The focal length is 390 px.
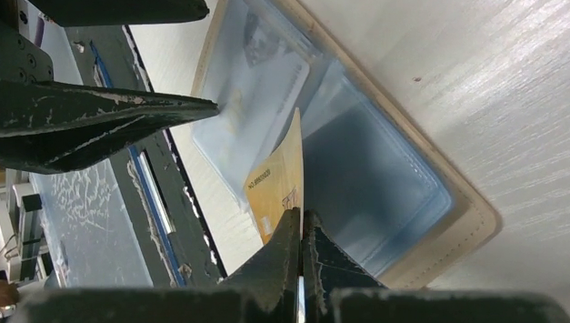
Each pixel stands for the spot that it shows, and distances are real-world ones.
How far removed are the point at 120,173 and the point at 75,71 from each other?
13.6cm

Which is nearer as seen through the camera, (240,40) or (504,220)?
(504,220)

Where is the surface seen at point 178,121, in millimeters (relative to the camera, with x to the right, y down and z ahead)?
(-51, -19, 195)

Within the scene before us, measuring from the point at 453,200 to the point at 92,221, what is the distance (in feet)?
1.411

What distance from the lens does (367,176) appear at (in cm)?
14.3

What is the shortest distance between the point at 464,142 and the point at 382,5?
55mm

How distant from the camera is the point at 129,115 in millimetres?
166

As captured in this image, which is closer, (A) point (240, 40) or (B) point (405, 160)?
(B) point (405, 160)

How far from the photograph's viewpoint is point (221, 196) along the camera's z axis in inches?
9.27

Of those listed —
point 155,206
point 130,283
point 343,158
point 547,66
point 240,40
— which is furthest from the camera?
point 130,283

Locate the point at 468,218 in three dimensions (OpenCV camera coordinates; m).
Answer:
(0.058, 0.018, 0.121)

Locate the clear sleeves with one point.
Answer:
(378,171)

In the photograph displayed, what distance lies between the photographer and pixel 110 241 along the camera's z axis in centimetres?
41.1

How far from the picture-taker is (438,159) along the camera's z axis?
126 mm

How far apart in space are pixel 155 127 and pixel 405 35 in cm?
12.2

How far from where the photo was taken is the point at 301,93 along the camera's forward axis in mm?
162

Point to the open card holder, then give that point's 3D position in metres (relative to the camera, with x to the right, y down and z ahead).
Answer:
[479, 218], at (0.061, 0.018, 0.119)

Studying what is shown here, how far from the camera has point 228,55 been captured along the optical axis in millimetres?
187

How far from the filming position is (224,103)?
19.7 centimetres
